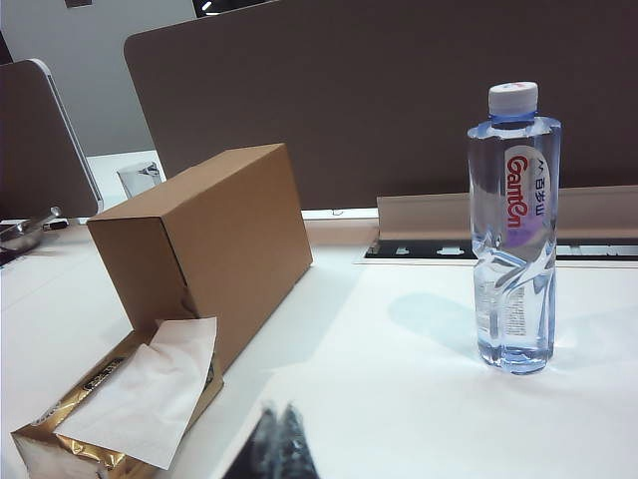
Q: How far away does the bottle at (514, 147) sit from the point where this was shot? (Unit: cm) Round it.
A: roughly 30 centimeters
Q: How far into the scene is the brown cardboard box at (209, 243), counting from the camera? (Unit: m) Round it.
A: roughly 0.43 meters
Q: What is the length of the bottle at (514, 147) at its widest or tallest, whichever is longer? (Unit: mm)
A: roughly 235 millimeters
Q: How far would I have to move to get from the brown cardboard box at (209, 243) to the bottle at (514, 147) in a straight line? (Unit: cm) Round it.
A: roughly 27 centimeters
